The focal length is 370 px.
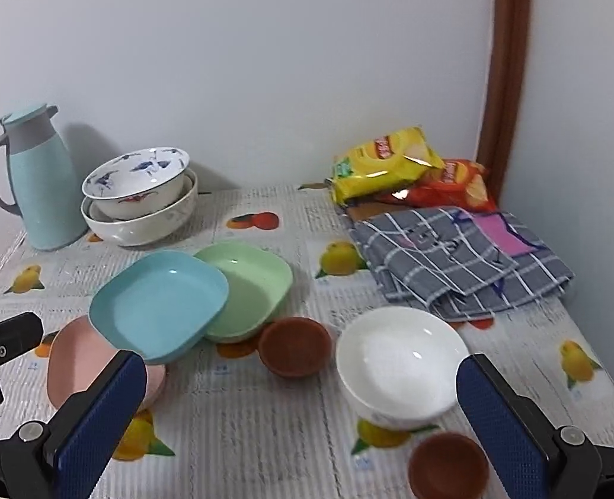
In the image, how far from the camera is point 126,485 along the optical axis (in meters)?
0.24

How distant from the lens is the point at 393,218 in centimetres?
49.6

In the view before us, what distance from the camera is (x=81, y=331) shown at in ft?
1.19

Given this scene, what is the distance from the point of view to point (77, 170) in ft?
1.93

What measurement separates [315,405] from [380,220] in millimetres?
266

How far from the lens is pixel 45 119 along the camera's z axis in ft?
1.44

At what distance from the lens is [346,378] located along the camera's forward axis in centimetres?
29.6

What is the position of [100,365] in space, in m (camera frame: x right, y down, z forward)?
(-0.228, 0.129, 0.343)

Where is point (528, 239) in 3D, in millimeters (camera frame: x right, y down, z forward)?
(325, -15, 465)

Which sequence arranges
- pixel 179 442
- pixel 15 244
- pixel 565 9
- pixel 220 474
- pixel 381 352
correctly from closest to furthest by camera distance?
pixel 220 474, pixel 179 442, pixel 381 352, pixel 565 9, pixel 15 244

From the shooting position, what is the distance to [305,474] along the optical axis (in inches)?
10.50

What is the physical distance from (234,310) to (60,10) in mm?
585

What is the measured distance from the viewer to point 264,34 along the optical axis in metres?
0.53

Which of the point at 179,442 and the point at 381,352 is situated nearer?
the point at 179,442

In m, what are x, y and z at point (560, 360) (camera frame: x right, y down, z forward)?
(0.293, 0.127, 0.334)

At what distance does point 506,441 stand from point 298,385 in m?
0.29

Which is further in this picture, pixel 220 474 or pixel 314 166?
pixel 314 166

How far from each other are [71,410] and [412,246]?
0.44 meters

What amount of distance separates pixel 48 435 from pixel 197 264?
34.4cm

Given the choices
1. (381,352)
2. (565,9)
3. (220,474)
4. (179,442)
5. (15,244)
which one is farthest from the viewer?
(15,244)

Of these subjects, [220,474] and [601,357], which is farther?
[601,357]

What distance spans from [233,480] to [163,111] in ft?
1.85

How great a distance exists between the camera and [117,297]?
14.78 inches
